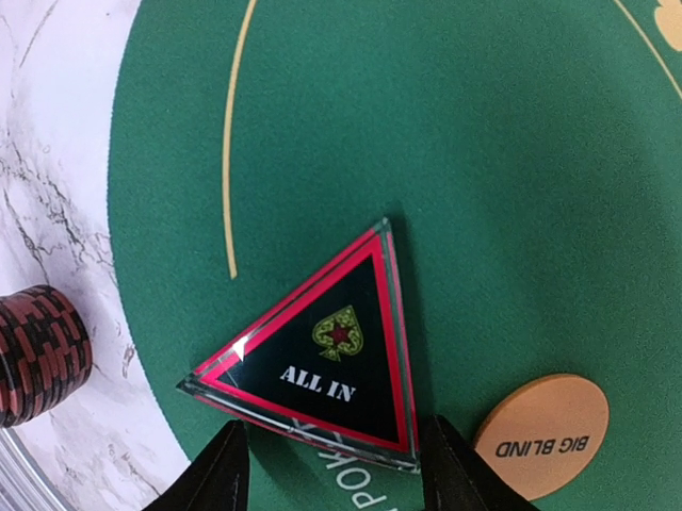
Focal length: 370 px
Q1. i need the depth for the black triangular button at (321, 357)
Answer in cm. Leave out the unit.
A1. 8.8

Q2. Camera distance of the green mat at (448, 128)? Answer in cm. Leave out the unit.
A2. 8.3

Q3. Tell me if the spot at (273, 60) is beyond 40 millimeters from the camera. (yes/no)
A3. yes

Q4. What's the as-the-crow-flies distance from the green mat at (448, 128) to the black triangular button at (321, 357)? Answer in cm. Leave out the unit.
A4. 6.4

